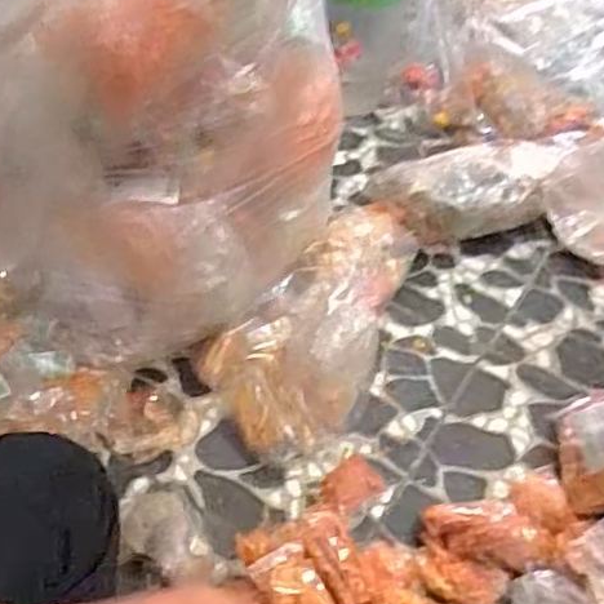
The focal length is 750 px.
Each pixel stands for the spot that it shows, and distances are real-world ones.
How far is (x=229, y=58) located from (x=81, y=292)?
306 mm

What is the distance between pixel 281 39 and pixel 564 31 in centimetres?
73.6

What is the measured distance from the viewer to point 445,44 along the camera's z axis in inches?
53.13

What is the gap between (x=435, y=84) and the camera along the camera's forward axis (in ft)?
4.576

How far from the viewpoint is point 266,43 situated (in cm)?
69.9

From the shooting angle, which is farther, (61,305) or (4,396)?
(61,305)

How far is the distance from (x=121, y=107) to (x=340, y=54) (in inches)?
28.61

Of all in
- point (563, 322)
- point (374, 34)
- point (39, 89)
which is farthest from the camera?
point (374, 34)

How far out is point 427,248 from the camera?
3.572ft

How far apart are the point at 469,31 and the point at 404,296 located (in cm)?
57.6

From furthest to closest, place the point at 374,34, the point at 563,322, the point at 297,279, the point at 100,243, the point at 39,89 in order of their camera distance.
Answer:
the point at 374,34 → the point at 563,322 → the point at 297,279 → the point at 100,243 → the point at 39,89

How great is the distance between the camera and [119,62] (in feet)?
2.078

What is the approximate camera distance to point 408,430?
2.902 ft

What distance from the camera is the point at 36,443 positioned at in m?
0.625

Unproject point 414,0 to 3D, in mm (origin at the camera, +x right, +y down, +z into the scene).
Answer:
(193, -522, 1304)

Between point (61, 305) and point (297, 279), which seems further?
point (297, 279)

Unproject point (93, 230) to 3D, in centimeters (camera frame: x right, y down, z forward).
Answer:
(-22.2, -7.6, 77.4)

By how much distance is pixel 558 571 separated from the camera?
0.746 metres

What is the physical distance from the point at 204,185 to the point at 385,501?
38.1 cm

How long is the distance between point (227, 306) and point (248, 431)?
139 mm

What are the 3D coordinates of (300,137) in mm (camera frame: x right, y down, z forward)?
(-3, -177, 802)

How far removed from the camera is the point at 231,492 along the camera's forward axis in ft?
2.606
